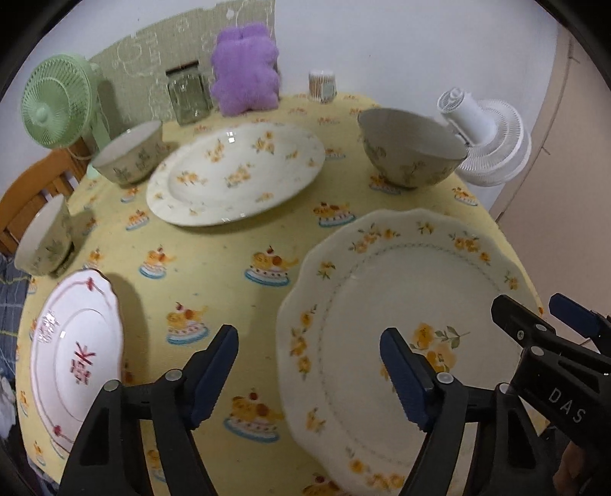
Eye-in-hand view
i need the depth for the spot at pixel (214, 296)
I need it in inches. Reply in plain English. Looks like 6.9 inches.
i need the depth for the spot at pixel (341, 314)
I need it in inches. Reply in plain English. Looks like 6.0 inches.
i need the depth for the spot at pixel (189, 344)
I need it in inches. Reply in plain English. Looks like 6.0 inches.
